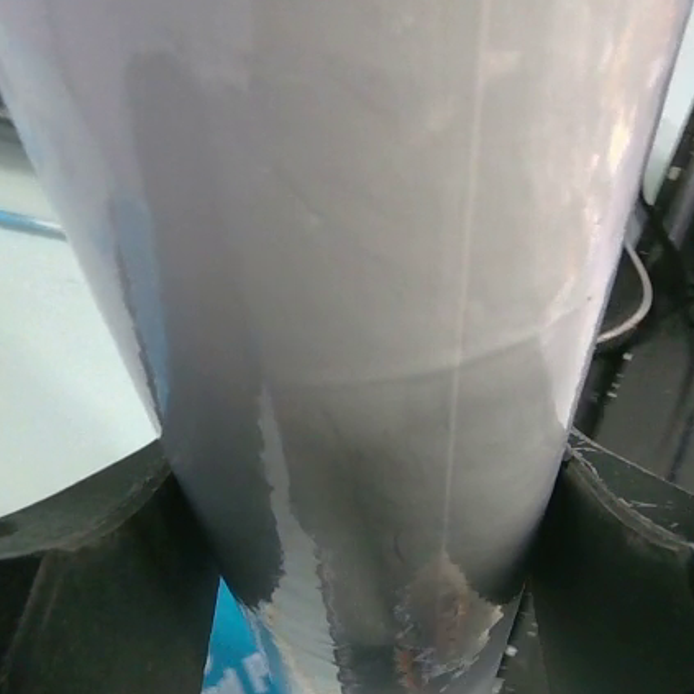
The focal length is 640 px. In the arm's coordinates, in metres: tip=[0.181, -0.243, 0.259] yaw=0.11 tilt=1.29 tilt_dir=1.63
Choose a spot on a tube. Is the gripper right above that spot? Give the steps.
Tube: at (338, 164)
Spot straight below the gripper: (378, 410)
Gap right in the image ≈ -0.019 m
Gap up in the image ≈ -0.010 m, ignoring height (the point only appears above the landing spot because of the viewpoint)
Image right, in the arm's axes = (cos(yaw), sin(yaw)) = (cos(0.11), sin(0.11)) = (0.994, 0.110)
Image up, in the arm's axes = (-sin(yaw), cos(yaw)) = (-0.110, 0.994)
Move = gap right · image right + gap up · image up = -0.019 · (0.994, 0.110) + (-0.010) · (-0.110, 0.994) = (-0.018, -0.012) m
Target = tip + move = (0.181, -0.243) + (-0.018, -0.012) = (0.163, -0.255) m
Distance to move = √((-0.018)² + (-0.012)²) = 0.022 m
Lined up (within 0.02 m)? 0.022 ≥ 0.02, so no
